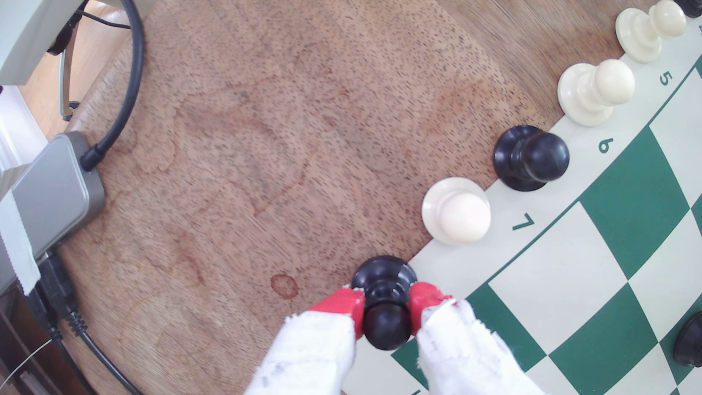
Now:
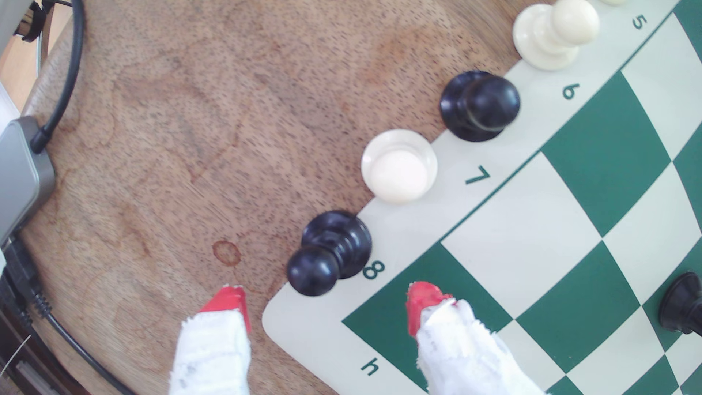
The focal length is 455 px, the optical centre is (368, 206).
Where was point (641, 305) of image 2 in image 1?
[658, 342]
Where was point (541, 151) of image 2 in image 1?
[579, 201]
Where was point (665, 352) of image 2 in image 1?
[677, 385]
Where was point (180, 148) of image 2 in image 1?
[244, 181]
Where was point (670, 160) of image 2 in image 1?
[689, 207]
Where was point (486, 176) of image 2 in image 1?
[531, 222]
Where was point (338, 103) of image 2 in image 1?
[401, 150]
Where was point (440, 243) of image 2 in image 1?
[487, 284]
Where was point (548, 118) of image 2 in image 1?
[586, 170]
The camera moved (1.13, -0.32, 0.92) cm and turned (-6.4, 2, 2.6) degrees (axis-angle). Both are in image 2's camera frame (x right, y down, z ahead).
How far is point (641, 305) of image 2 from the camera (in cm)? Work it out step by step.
Match in image 1: (658, 342)
Lens distortion: too large to triangulate
Depth by eye ≈ 12.8 cm
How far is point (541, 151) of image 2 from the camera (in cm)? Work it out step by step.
Match in image 1: (579, 201)
Lens distortion: too large to triangulate
Depth by eye ≈ 11.3 cm
